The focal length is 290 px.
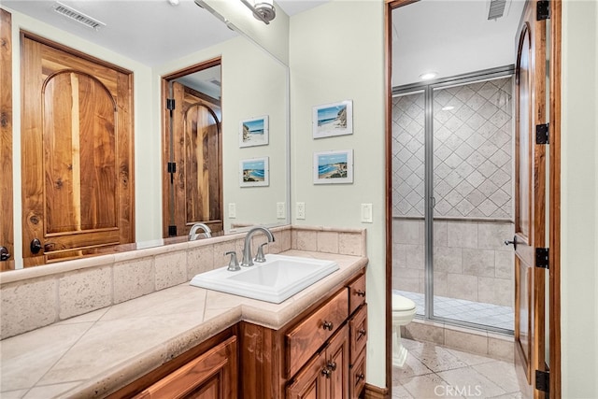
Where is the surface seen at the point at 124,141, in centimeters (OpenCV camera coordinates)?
(-63, -21, 105)

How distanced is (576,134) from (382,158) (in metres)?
0.86

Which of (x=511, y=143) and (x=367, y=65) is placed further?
(x=511, y=143)

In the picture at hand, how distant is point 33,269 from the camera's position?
792mm

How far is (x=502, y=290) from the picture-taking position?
9.20ft

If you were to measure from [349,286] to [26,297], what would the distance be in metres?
1.23

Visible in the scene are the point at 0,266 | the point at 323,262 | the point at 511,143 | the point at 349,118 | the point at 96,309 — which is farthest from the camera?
the point at 511,143

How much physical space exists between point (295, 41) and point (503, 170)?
2250 mm

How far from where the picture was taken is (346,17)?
180 cm

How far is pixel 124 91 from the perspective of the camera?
1043 millimetres

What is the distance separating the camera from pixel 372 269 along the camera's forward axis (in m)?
1.74

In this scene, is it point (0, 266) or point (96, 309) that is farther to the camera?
point (96, 309)

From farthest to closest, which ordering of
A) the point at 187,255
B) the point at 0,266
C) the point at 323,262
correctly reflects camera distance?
the point at 323,262
the point at 187,255
the point at 0,266

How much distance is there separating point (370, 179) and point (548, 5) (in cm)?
114

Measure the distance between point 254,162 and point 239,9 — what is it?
852mm

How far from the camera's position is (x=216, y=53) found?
1.49m

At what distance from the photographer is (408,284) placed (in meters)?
3.15

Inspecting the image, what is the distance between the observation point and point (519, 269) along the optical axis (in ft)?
6.00

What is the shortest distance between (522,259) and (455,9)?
5.24 feet

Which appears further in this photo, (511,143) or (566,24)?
(511,143)

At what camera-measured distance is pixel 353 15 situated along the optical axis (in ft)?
5.80

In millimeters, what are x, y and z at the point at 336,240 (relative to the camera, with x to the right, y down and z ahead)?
(236, 256, 1812)

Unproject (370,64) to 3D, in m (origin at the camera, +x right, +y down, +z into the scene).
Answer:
(0.42, -0.80, 1.72)
